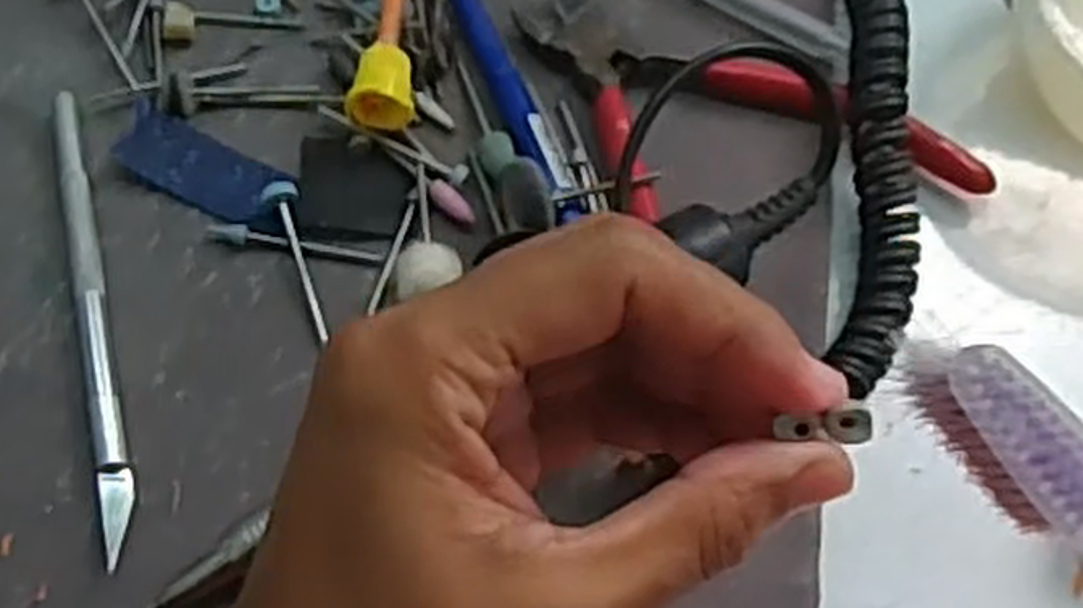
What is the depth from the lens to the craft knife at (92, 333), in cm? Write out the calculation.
Edge pixels: (65, 90), (119, 564)
Actual size parallel to the image plane: about 12.5 cm
Size in the image = sqrt((119 - 65)^2 + (564 - 90)^2) = 477 px
Focal length: about 1200 px
Distance from the camera = focal length * actual size / size in the image = 1200 * 12.5 / 477 = 31.4 cm
